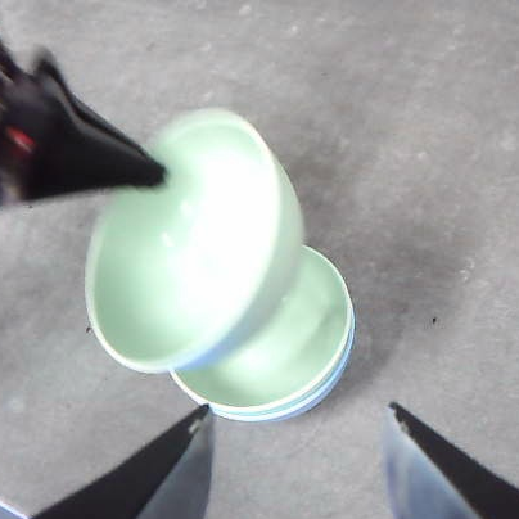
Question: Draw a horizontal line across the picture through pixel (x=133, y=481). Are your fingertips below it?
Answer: no

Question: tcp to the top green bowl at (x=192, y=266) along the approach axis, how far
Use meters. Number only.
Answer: 0.229

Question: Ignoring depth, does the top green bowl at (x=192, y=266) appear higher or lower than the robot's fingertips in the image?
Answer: higher

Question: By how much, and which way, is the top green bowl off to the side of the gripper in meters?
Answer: 0.067 to the left

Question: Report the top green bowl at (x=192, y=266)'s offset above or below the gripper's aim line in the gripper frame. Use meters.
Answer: 0.035 down

